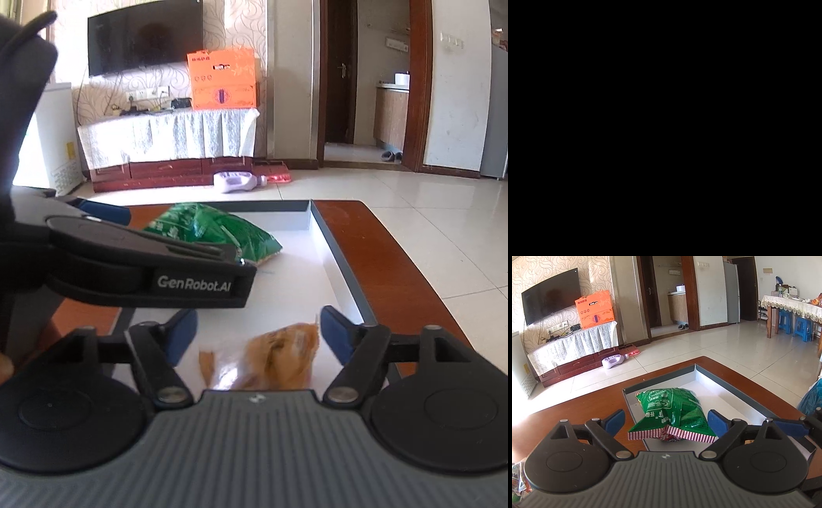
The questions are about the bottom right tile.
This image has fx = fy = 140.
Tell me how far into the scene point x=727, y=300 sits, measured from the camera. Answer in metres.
2.7

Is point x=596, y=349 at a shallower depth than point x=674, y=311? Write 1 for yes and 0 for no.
1

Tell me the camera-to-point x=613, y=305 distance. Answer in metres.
1.7

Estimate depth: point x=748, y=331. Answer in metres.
2.4

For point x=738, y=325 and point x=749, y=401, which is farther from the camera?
point x=738, y=325

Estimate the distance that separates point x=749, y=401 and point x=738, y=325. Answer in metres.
3.3

